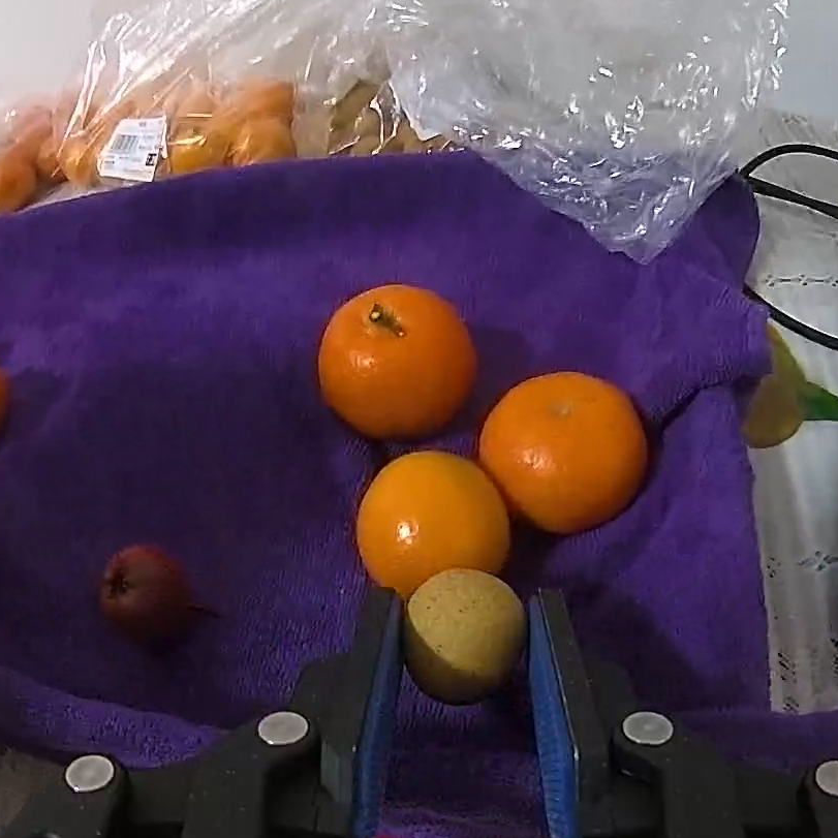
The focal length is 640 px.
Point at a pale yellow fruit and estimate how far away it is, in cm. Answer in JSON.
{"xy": [465, 618], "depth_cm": 10.7}
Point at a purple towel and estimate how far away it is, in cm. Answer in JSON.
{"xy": [155, 323], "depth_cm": 22.2}
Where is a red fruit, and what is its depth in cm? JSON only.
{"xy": [144, 585], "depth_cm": 13.4}
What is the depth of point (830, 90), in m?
0.322
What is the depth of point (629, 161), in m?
0.186
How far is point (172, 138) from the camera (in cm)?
28.0
